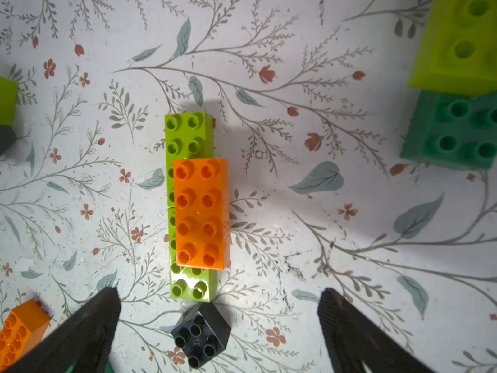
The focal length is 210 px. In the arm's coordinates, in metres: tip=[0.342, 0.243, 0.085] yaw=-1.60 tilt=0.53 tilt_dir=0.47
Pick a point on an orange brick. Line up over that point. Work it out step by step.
Orange brick: at (202, 213)
Spot straight below the gripper: (245, 252)
Error right in the image ≈ -0.020 m
Error up in the image ≈ 0.033 m
Image right, in the arm's axes = (cos(yaw), sin(yaw)) = (cos(-1.60), sin(-1.60)) = (-0.029, -1.000)
Image up, in the arm's axes = (-sin(yaw), cos(yaw)) = (1.000, -0.029)
Move = error right × image right + error up × image up = -0.020 × (-0.029, -1.000) + 0.033 × (1.000, -0.029) = (0.034, 0.019) m
New position = tip + move = (0.342, 0.243) + (0.034, 0.019) = (0.376, 0.262) m
Length of the move = √(0.034² + 0.019²) = 0.039 m
Lined up to begin with (within 0.02 m)? 0.039 ≥ 0.02, so no
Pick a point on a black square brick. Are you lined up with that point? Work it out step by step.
Black square brick: at (201, 336)
Spot straight below the gripper: (245, 252)
Error right in the image ≈ -0.030 m
Error up in the image ≈ -0.056 m
Image right, in the arm's axes = (cos(yaw), sin(yaw)) = (cos(-1.60), sin(-1.60)) = (-0.029, -1.000)
Image up, in the arm's axes = (-sin(yaw), cos(yaw)) = (1.000, -0.029)
Move = error right × image right + error up × image up = -0.030 × (-0.029, -1.000) + (-0.056) × (1.000, -0.029) = (-0.055, 0.032) m
New position = tip + move = (0.342, 0.243) + (-0.055, 0.032) = (0.287, 0.275) m
Length of the move = √((-0.055)² + 0.032²) = 0.064 m
Lined up (within 0.02 m)? 0.064 ≥ 0.02, so no
